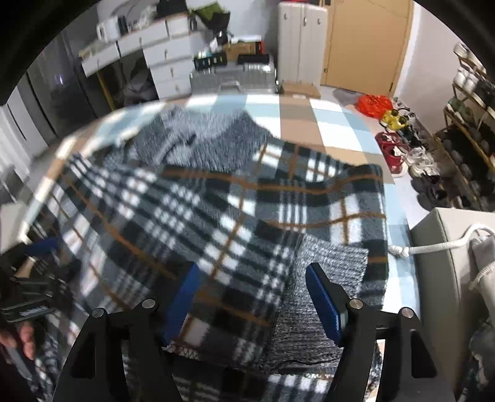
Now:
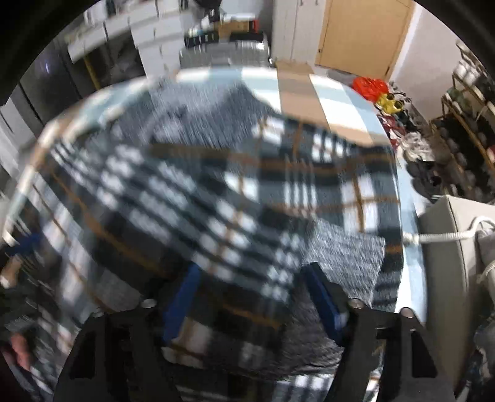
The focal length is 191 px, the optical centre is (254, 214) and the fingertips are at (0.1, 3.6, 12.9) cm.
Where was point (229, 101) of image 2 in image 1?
[233, 129]
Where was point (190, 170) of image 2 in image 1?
[197, 189]
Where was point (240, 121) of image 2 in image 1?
[242, 147]
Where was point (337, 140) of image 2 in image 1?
[330, 162]
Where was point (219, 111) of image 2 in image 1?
[224, 138]
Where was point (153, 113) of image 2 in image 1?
[166, 139]
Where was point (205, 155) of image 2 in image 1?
[210, 177]
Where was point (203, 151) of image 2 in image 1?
[208, 174]
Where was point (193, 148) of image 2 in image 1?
[200, 171]
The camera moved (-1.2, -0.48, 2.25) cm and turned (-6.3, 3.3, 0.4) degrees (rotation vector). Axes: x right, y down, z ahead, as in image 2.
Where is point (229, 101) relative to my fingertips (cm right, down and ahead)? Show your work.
In image 1: (233, 129)
Lens distortion: too large to triangulate
Depth by eye ≈ 19.3 cm
Right of the camera ≈ -2.8 cm
Down from the camera ≈ -13.1 cm
Offset = (right, down, depth) - fingertips = (-2.8, -13.1, 19.3) - (0.1, 3.6, 12.9) = (-2.9, -16.7, 6.4) cm
Would closing now pinch that exact spot? no
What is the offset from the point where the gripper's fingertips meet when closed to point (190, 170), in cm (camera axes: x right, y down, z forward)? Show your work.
In image 1: (197, 189)
Lens distortion: small
Without the rotation = (197, 189) rotated by (6.3, -3.3, -0.4) degrees = (183, 167)
Parallax in x = 183 - 190 = -7 px, too small to triangulate
Depth by eye ≈ 13.5 cm
Right of the camera ≈ -4.8 cm
Down from the camera ≈ -3.3 cm
Offset = (right, down, depth) - fingertips = (-4.8, -3.3, 13.5) - (0.1, 3.6, 12.9) = (-4.9, -6.9, 0.6) cm
Would closing now pinch that exact spot? no
